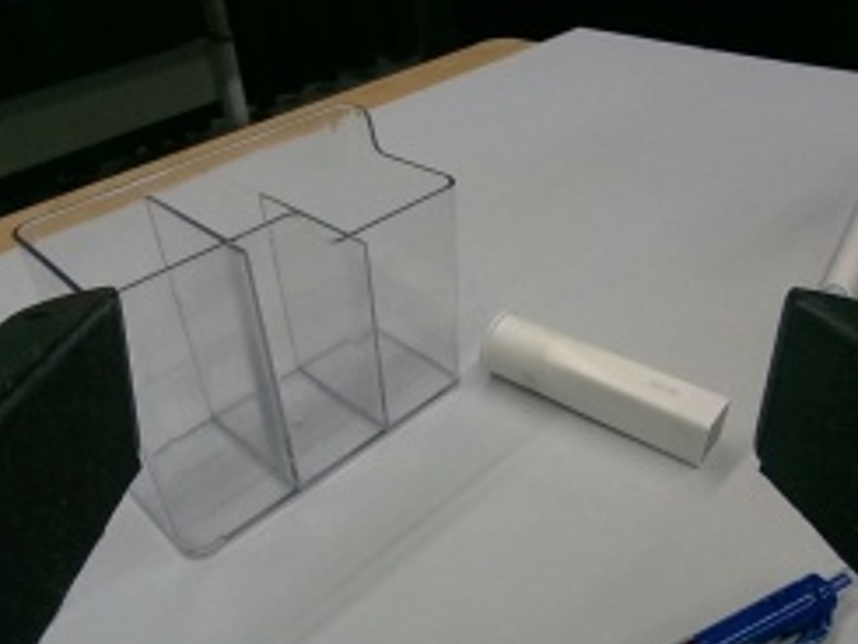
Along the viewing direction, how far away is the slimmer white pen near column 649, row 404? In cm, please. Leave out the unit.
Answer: 26.0
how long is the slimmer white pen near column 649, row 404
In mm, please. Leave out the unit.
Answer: 90
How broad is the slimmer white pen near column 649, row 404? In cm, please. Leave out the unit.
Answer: 2.5
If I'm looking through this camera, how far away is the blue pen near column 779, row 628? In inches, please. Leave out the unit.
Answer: 7.9
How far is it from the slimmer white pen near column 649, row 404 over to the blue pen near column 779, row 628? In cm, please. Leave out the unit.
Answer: 8.3
